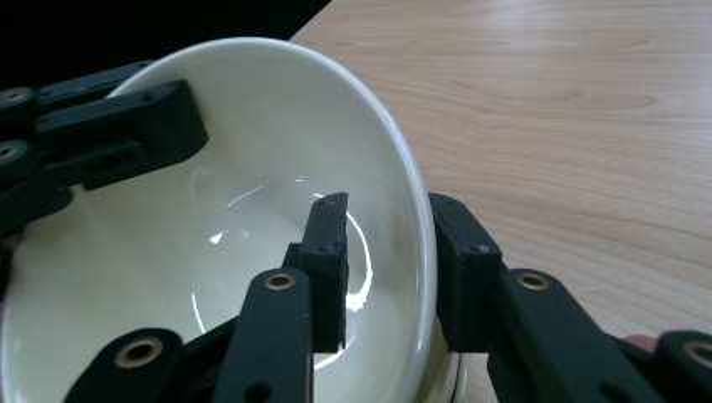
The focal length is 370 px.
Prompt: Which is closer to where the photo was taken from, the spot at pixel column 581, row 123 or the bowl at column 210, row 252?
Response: Should be the bowl at column 210, row 252.

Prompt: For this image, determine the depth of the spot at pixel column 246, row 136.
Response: Approximately 11.5 centimeters.

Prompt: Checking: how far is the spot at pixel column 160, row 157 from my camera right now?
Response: The spot at pixel column 160, row 157 sits about 9.5 centimeters away.

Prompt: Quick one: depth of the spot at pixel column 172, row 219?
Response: About 12.6 centimeters from the camera.

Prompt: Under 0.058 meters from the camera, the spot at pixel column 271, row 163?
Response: Nope

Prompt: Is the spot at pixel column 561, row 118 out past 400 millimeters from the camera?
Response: Nope

